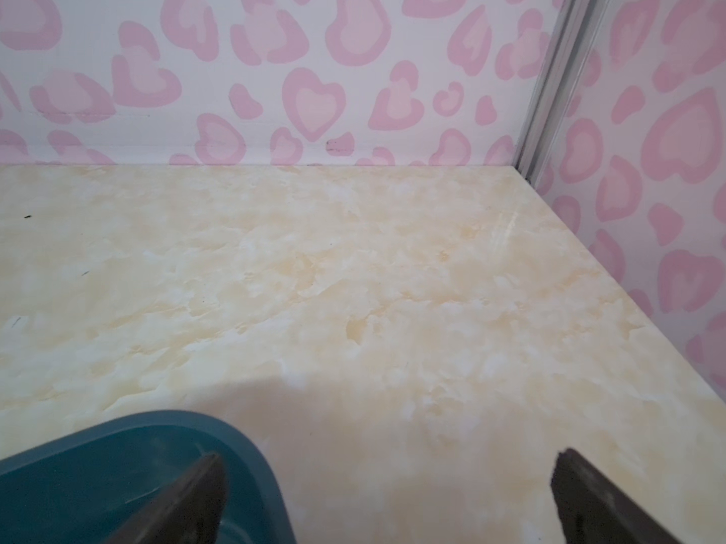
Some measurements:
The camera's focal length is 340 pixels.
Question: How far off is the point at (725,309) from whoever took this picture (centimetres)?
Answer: About 25.4 centimetres.

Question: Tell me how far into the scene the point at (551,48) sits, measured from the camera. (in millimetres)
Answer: About 392 millimetres.

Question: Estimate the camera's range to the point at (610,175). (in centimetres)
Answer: About 35.7 centimetres.

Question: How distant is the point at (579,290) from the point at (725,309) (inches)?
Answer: About 4.5 inches.

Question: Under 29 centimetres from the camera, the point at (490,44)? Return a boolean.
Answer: False

